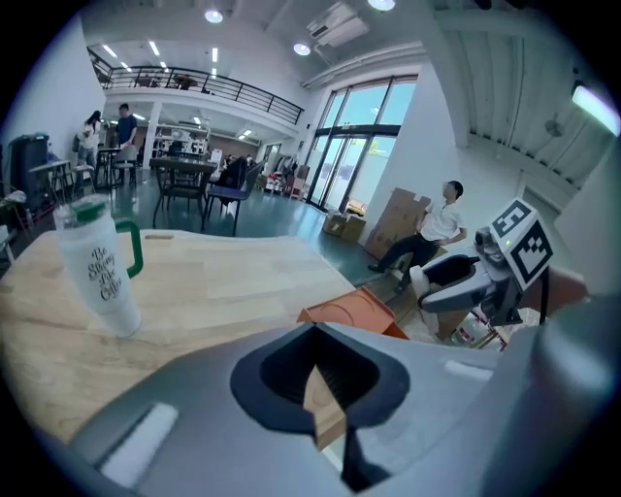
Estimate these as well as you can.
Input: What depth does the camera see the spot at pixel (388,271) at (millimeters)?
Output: It's about 2200 mm away.
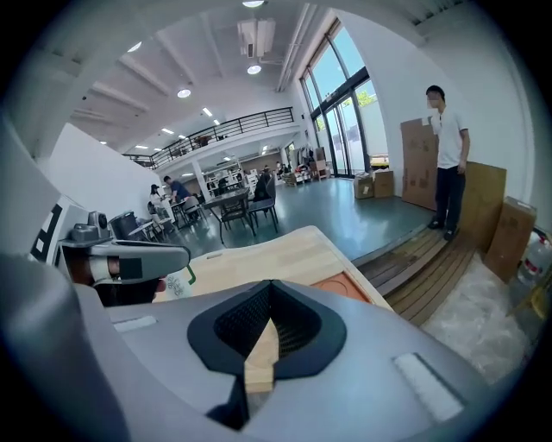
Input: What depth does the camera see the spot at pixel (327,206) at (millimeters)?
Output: It's about 2212 mm away.
